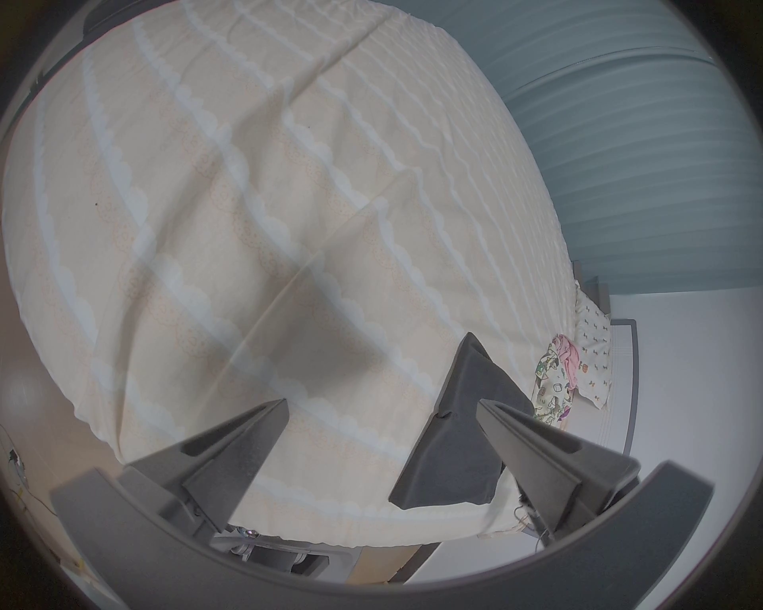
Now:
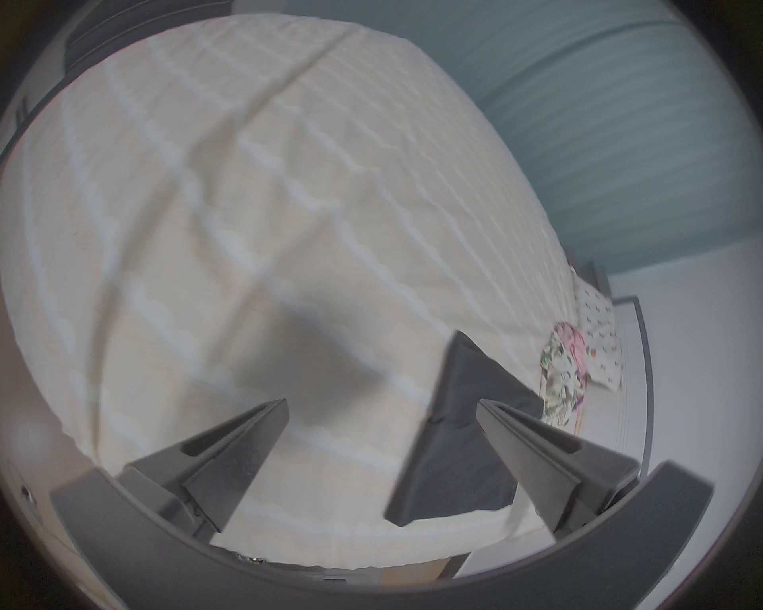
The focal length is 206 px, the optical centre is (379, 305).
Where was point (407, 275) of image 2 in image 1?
[436, 278]
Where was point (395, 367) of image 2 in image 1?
[416, 365]
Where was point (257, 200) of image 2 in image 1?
[304, 188]
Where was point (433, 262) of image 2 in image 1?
[458, 268]
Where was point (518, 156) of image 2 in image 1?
[539, 163]
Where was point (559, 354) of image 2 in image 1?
[554, 366]
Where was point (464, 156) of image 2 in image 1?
[493, 162]
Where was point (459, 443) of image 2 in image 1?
[461, 438]
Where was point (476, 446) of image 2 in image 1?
[474, 442]
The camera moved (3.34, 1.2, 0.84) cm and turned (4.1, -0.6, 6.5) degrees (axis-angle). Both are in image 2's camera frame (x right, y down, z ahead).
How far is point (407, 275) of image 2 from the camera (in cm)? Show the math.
Match in image 1: (436, 278)
Lens distortion: small
With the camera's turn undone = (436, 278) rotated by (-4.1, 0.6, -6.5) degrees = (435, 286)
Disparity in x = 435 - 407 = 28 px
Pixels from centre = 435 - 379 = 56 px
Depth = (focal length * move right - pixels from centre * move ahead) / disparity = (206 * 3.34 - 56 * 0.84) / 28 = (688.04 - 47.04) / 28 = 641 / 28 = 22.9 cm
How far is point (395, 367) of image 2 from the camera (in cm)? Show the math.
Match in image 1: (416, 365)
Lens distortion: small
With the camera's turn undone = (416, 365) rotated by (-4.1, 0.6, -6.5) degrees = (427, 377)
Disparity in x = 427 - 395 = 32 px
Pixels from centre = 427 - 379 = 48 px
Depth = (focal length * move right - pixels from centre * move ahead) / disparity = (206 * 3.34 - 48 * 0.84) / 32 = (688.04 - 40.32) / 32 = 647.72 / 32 = 20.2 cm
